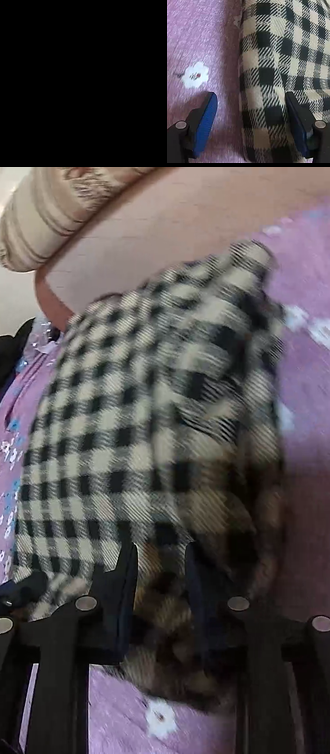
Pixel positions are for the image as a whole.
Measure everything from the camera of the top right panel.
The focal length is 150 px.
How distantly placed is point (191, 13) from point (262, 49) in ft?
0.346

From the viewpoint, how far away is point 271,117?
0.104 meters

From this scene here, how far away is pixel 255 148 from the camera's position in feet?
0.352

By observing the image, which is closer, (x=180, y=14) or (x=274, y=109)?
(x=274, y=109)

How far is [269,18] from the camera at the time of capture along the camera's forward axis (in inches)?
4.59

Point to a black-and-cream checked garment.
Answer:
[300,30]

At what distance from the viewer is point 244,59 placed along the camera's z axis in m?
0.117

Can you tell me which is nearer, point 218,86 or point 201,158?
point 201,158

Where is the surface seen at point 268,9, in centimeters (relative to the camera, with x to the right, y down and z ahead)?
(1.7, -6.1, 11.8)

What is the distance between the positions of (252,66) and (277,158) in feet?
0.239

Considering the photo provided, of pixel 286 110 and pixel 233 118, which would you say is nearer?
pixel 286 110

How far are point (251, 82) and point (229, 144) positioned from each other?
0.210ft

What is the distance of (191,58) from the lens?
14.1cm

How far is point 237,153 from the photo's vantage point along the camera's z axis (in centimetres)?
12.9

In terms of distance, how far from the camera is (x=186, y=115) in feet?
0.408

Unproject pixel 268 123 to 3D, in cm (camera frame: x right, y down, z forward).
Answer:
(1.4, 3.0, 10.4)

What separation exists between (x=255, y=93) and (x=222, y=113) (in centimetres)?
4.6

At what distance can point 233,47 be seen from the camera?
16.3 cm
